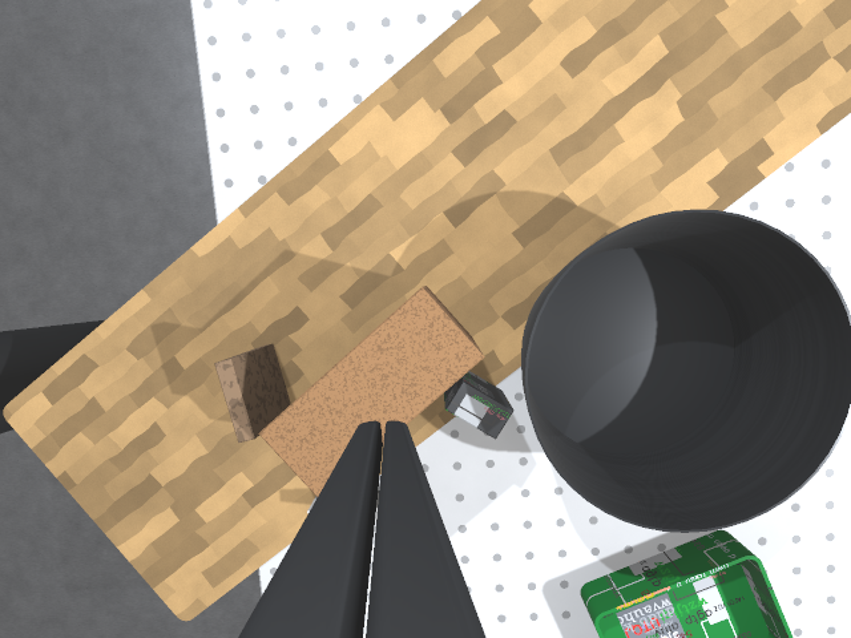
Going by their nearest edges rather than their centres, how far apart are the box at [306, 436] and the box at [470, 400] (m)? 0.01
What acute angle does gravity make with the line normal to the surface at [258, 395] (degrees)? 90
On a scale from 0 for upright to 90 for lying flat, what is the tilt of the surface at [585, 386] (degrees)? 90
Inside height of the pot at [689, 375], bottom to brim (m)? 0.07
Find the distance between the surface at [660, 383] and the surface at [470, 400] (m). 0.14
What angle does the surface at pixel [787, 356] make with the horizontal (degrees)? 80
